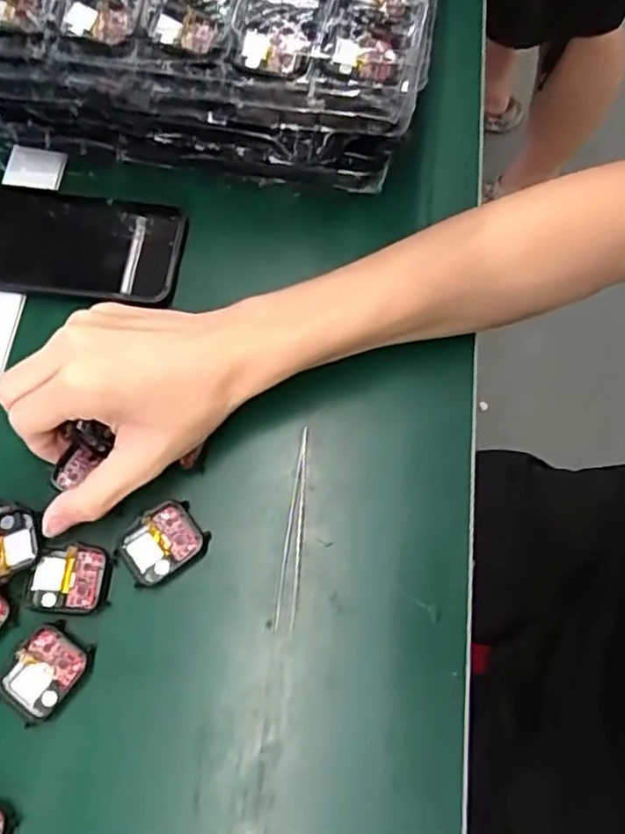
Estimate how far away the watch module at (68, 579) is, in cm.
37.2
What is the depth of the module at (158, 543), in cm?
38.6
